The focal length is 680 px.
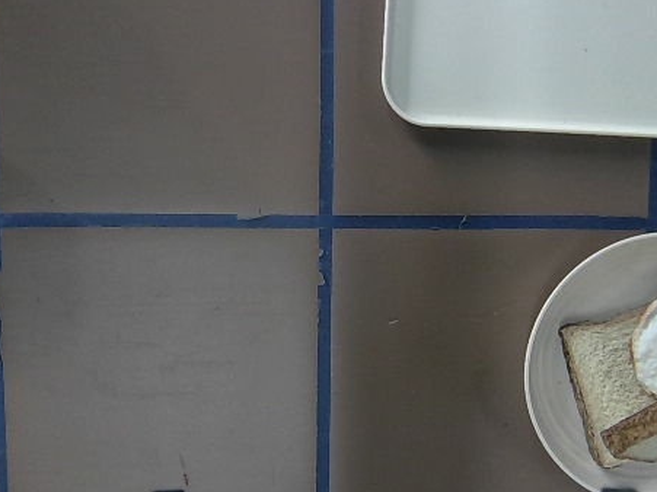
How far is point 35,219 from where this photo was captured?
489 millimetres

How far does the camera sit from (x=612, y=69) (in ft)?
1.591

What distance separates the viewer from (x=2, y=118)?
1.591ft

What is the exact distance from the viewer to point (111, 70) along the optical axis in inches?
19.03

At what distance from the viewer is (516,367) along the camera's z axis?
0.499 meters

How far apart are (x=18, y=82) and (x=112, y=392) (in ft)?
0.763

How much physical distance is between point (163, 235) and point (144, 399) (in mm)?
123

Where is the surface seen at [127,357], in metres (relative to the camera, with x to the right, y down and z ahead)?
(-0.148, 0.082, 0.496)

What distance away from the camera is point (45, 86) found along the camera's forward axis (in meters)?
0.484

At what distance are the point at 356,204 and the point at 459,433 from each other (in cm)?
18.8

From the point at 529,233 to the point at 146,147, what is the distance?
28.4 cm

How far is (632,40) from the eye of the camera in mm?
484

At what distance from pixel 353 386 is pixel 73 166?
25.8 cm

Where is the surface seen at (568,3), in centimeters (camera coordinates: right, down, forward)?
(17.0, -17.2, 48.2)

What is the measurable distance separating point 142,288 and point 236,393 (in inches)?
4.08

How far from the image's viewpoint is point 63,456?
19.68 inches

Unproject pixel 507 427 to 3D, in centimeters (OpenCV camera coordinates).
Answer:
(13.4, 13.6, 50.2)

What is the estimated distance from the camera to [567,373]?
1.610ft
